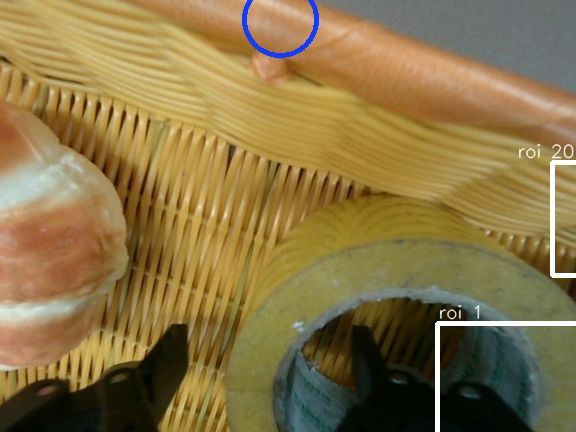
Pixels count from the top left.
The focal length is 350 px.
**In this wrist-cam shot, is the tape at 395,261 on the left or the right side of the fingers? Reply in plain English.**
I'd say right.

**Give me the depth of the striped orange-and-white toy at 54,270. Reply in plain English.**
Close to 102mm.

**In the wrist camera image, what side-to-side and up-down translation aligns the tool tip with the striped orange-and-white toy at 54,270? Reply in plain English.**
Move 59mm to the left and 53mm up.

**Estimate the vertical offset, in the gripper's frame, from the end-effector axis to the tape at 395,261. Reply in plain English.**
The tape at 395,261 is 57mm up.

